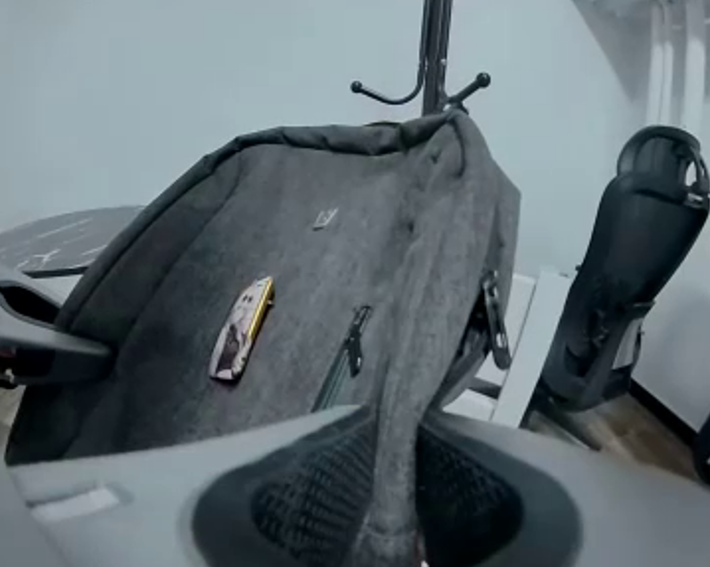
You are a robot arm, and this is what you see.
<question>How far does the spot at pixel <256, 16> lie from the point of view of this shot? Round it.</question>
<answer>90 cm</answer>
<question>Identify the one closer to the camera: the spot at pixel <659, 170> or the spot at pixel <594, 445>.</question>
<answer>The spot at pixel <659, 170></answer>
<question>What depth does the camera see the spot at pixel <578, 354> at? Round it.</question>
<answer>72 cm</answer>
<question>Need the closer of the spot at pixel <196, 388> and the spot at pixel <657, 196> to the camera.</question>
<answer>The spot at pixel <196, 388></answer>
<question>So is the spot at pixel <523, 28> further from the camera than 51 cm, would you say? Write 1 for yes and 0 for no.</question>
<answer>1</answer>
